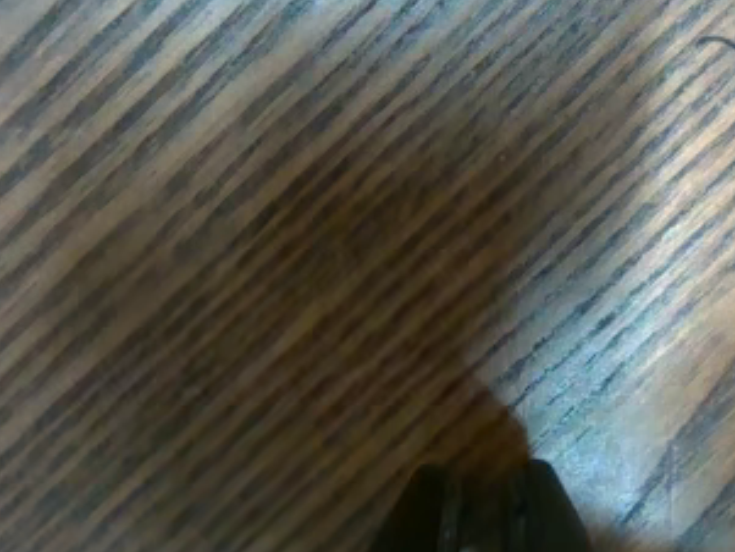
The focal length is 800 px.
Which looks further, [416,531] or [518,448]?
[518,448]

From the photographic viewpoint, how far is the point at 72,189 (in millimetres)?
89

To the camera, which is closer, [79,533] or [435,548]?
[435,548]

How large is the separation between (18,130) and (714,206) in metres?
0.08

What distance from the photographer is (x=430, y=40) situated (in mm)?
85

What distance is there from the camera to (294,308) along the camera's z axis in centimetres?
9.2

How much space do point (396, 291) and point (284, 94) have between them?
0.03 metres

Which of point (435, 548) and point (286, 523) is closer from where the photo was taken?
point (435, 548)

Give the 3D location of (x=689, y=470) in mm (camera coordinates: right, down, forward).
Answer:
(41, 25, 98)

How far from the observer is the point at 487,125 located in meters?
0.09

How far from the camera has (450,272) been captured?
3.59 inches

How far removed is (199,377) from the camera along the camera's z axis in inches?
3.71

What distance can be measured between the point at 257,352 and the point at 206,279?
0.01 m

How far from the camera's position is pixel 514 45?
85 mm

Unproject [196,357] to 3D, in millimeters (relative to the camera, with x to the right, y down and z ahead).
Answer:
(-19, 9, 94)

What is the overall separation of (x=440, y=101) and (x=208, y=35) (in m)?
0.03

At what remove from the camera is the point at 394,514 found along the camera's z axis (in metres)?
0.08

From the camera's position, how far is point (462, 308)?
0.303 ft

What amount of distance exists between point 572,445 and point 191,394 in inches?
1.80

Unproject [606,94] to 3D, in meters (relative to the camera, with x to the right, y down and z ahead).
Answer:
(0.027, -0.021, 0.086)

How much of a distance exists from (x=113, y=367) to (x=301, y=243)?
0.083 feet
